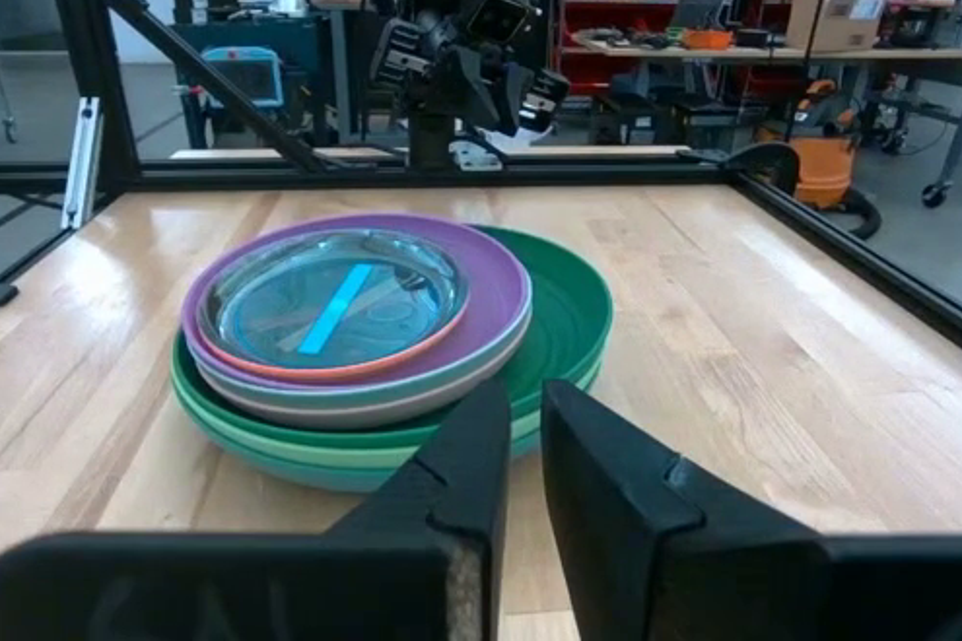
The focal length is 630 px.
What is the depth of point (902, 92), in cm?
369.5
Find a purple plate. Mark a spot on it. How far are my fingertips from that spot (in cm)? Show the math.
Where the fingertips would meet: pixel (519, 403), depth ≈ 10.9 cm
Purple plate: pixel (498, 274), depth ≈ 31.4 cm
Ahead = object depth - fingertip depth = 31.4 - 10.9 = 20.5 cm
Right of the fingertips ≈ 0.9 cm
Down from the fingertips ≈ -2.9 cm
Straight-line distance = √(ahead² + right² + down²) = √(20.5² + 0.9² + (-2.9)²) = 20.7 cm
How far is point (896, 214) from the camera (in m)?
3.07
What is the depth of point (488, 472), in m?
0.07
